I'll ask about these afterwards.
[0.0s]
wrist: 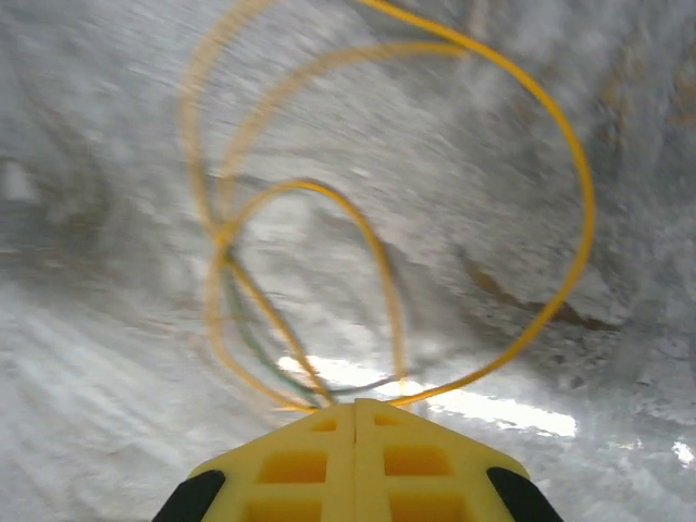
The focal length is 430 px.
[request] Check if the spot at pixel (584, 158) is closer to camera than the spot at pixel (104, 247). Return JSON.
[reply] {"result": true}
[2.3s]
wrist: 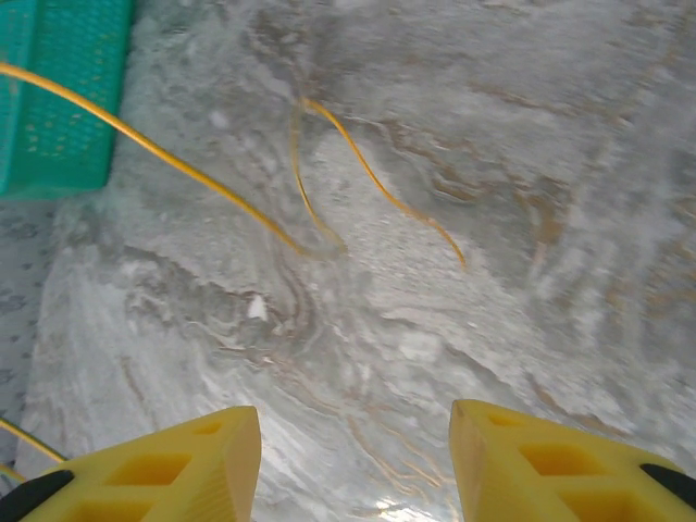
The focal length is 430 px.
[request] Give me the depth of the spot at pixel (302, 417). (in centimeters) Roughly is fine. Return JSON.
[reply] {"result_cm": 26}
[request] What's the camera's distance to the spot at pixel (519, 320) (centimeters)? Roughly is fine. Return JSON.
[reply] {"result_cm": 18}
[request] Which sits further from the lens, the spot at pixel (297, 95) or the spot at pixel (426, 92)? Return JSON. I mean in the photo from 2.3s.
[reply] {"result": "spot at pixel (297, 95)"}
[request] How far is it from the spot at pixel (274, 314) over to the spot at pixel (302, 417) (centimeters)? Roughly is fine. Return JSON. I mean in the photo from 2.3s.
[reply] {"result_cm": 7}
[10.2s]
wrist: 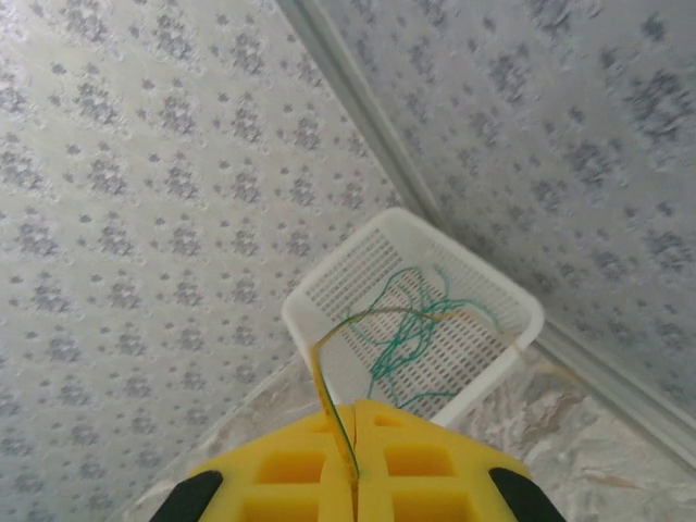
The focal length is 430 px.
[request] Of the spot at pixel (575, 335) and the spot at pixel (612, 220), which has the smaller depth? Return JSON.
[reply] {"result": "spot at pixel (612, 220)"}
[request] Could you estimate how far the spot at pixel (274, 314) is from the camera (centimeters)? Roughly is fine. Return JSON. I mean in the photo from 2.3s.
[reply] {"result_cm": 29}
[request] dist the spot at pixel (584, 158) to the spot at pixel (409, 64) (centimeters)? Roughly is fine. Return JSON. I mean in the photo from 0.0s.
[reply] {"result_cm": 5}
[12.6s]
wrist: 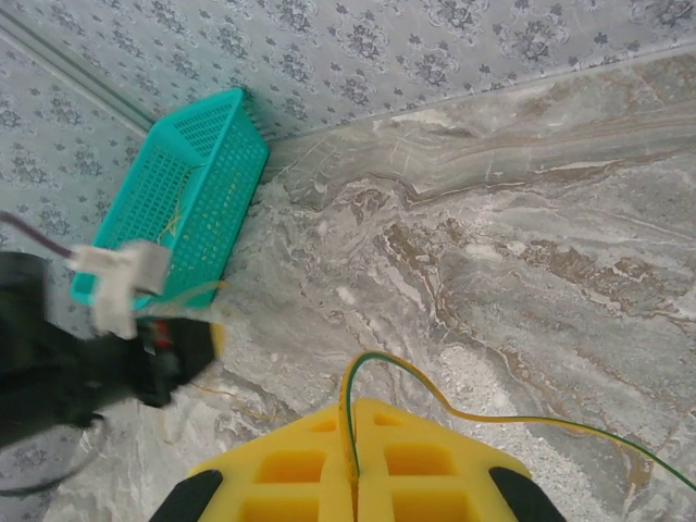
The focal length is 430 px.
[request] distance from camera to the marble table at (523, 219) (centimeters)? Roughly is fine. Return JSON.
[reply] {"result_cm": 39}
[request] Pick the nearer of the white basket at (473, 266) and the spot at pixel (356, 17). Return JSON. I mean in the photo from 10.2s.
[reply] {"result": "spot at pixel (356, 17)"}
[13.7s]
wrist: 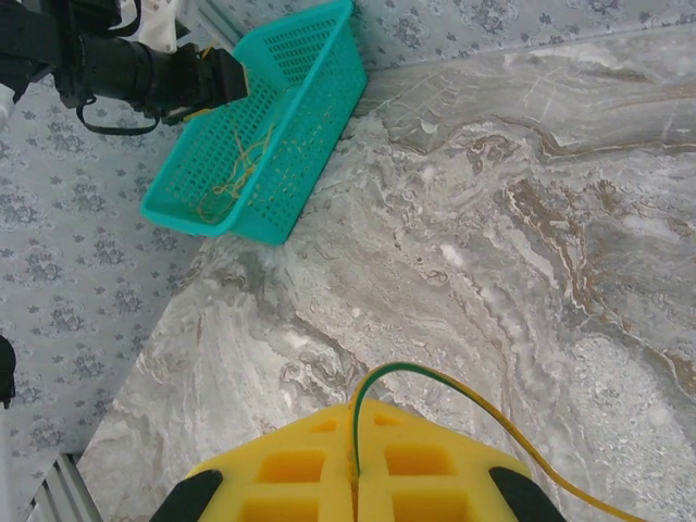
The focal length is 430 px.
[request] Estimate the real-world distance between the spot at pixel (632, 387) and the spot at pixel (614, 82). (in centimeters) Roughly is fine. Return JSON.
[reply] {"result_cm": 27}
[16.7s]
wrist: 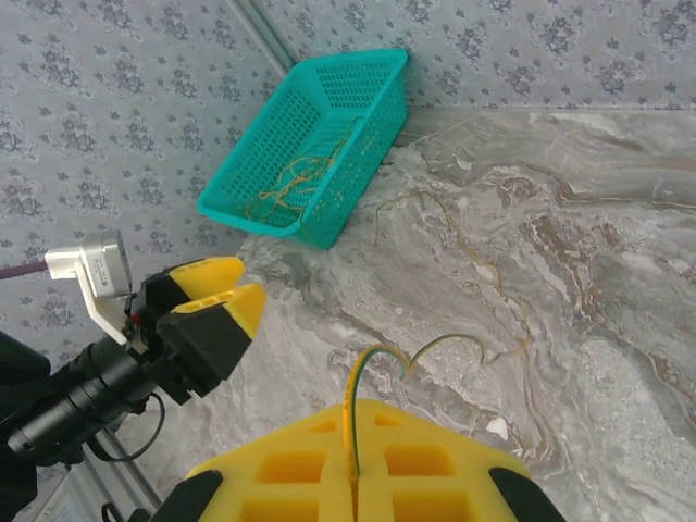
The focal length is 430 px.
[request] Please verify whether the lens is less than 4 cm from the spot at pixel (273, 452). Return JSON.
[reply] {"result": false}
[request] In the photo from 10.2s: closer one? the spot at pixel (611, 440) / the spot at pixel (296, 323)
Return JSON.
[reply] {"result": "spot at pixel (611, 440)"}
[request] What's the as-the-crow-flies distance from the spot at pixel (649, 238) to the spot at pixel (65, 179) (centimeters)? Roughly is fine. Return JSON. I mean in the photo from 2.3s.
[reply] {"result_cm": 55}
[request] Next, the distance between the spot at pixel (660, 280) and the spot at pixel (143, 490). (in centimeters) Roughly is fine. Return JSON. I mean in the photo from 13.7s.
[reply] {"result_cm": 58}
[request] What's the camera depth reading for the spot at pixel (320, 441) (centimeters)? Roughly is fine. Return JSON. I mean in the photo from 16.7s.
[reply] {"result_cm": 7}
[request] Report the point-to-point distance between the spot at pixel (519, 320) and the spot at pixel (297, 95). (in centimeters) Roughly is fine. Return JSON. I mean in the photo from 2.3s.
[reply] {"result_cm": 22}
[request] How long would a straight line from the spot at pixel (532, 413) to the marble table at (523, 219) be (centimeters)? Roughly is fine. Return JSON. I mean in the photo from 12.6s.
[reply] {"result_cm": 17}
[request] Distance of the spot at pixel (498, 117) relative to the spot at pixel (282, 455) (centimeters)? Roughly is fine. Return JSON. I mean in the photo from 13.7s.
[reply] {"result_cm": 45}
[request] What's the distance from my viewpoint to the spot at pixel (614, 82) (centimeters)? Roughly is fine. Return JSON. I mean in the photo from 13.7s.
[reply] {"result_cm": 38}
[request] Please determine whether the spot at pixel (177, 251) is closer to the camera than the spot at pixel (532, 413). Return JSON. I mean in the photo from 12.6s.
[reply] {"result": false}
